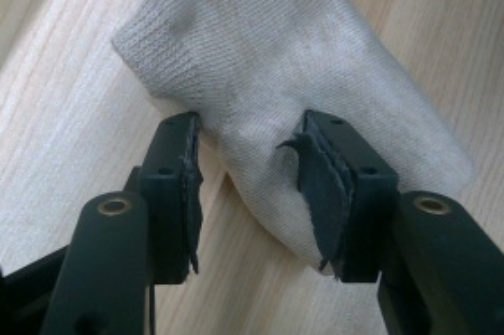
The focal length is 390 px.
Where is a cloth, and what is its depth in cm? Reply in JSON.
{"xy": [247, 44], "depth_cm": 9.3}
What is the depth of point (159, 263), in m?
0.08
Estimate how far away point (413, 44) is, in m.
0.14
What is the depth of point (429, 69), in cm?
13.6
